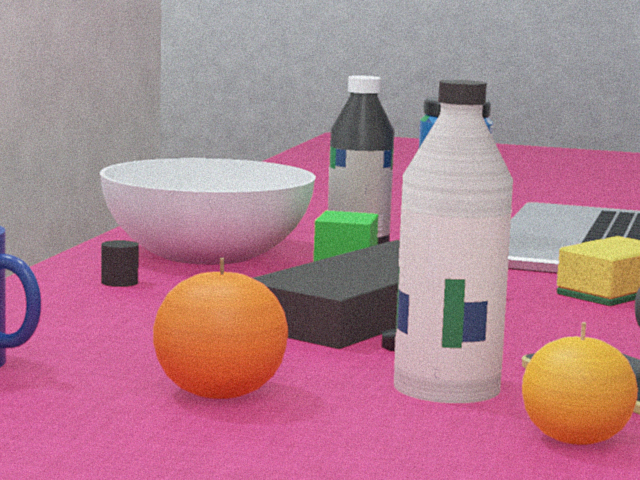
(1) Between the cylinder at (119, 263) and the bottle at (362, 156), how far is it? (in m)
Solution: Approximately 0.3 m
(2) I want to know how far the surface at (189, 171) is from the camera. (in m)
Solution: Approximately 1.4 m
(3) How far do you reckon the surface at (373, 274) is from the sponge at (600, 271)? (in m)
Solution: Approximately 0.2 m
